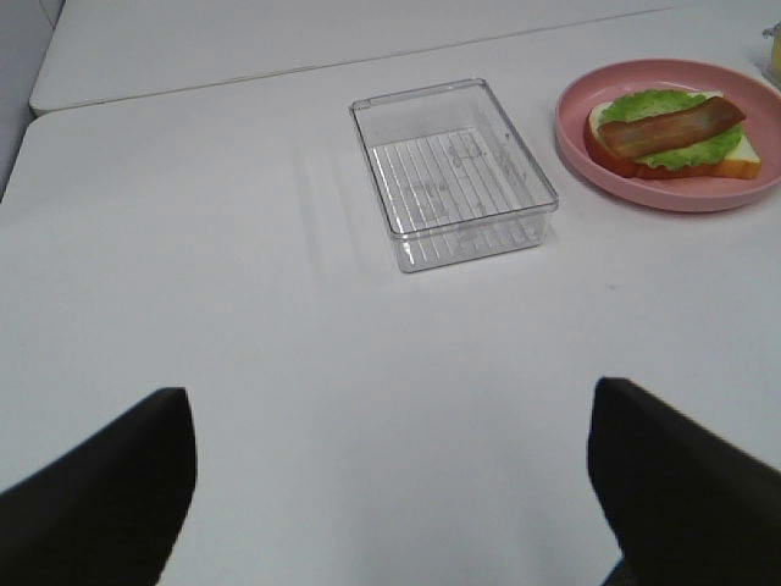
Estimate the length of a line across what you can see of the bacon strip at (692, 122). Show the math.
True size: about 12.4 cm
Edge pixels: (606, 144), (741, 111)
Apparent size = sqrt((741 - 606)^2 + (144 - 111)^2) = 139 px
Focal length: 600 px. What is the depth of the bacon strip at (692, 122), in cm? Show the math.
Distance = focal length * true size / apparent size = 600 * 12.4 / 139 = 53.5 cm
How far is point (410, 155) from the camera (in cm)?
58.5
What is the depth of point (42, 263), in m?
0.516
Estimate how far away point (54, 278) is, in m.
0.503
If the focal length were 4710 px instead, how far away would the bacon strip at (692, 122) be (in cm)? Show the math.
Distance = focal length * true size / apparent size = 4710 * 12.4 / 139 = 420.2 cm
